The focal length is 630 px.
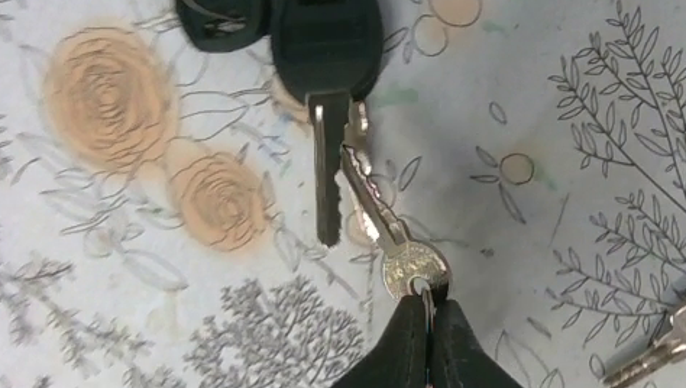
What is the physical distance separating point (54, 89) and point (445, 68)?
11.0cm

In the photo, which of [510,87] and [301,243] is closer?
[510,87]

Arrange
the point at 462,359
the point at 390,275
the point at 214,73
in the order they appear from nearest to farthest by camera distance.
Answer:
the point at 462,359 → the point at 390,275 → the point at 214,73

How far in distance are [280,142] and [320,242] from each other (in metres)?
0.029

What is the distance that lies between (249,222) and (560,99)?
8.9cm

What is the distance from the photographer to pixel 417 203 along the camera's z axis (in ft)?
0.535

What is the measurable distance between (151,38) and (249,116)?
0.033m

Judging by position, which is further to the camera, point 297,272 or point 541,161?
point 297,272

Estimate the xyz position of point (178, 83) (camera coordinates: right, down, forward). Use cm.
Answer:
(-4.3, -2.9, 17.7)

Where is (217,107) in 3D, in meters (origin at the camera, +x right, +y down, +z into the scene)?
(-0.032, -0.023, 0.175)

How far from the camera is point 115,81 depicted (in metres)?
0.183

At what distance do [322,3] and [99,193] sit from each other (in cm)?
8.7

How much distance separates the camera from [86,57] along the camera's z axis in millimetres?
184

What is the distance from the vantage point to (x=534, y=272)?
0.514 feet

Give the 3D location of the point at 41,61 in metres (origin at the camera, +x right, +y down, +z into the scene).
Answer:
(-0.082, -0.036, 0.188)

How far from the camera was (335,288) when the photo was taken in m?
0.174

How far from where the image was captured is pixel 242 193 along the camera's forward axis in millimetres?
177

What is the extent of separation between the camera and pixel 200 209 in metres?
0.182

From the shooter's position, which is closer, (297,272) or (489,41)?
(489,41)

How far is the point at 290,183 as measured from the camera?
17.3 centimetres

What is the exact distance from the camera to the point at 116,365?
0.655 ft

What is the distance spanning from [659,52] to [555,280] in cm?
6.1

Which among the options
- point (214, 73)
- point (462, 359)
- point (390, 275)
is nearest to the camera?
point (462, 359)
